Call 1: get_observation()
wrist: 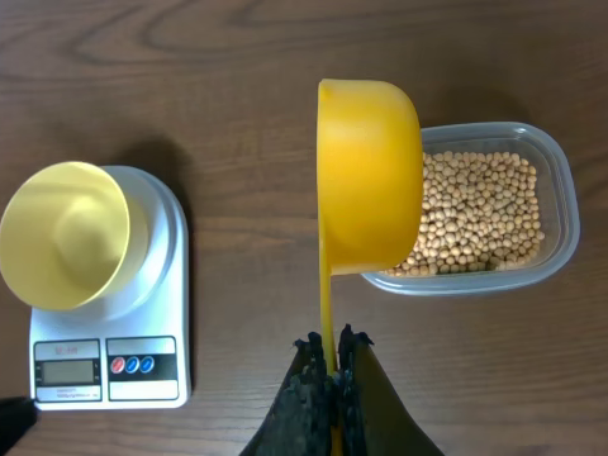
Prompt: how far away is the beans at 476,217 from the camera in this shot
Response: approximately 30.5 cm

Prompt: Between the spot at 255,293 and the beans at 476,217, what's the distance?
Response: approximately 20.0 cm

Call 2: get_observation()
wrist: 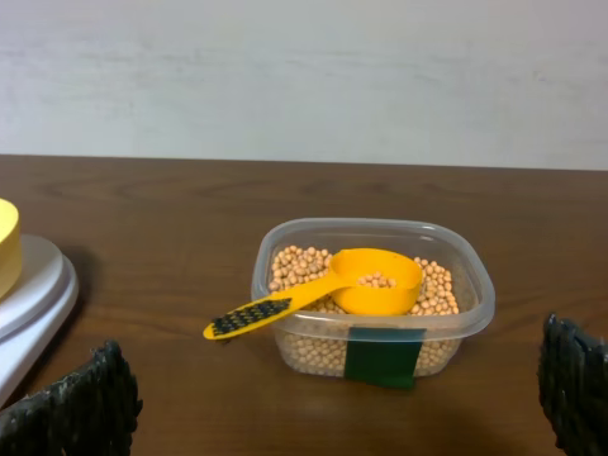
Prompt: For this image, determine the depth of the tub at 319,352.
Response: approximately 26.8 cm

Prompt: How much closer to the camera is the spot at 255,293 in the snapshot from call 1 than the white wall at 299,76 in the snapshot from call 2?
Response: 18.0 cm

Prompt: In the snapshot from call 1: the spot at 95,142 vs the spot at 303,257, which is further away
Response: the spot at 95,142

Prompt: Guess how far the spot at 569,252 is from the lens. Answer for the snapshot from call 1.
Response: approximately 26.4 cm

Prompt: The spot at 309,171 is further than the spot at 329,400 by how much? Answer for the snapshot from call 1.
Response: approximately 31.4 cm

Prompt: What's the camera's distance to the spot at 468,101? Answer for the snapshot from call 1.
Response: approximately 37.0 cm

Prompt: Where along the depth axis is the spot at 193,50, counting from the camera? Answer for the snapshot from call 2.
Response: approximately 54.1 cm

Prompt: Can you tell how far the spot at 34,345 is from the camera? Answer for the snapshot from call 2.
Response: approximately 29.0 cm

